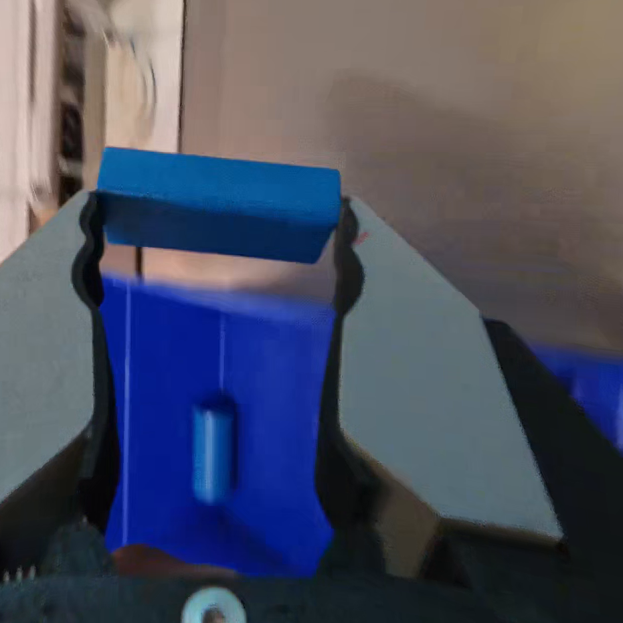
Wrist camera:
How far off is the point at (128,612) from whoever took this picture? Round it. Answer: Roughly 5 centimetres.
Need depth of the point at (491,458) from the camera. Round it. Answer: Roughly 8 centimetres.
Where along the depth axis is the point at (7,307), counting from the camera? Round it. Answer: Roughly 9 centimetres.
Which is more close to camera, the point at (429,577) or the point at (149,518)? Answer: The point at (429,577).
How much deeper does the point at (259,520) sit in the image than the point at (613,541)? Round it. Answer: Roughly 32 centimetres.
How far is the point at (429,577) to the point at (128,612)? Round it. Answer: Roughly 4 centimetres.
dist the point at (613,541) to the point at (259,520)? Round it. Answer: Roughly 35 centimetres.
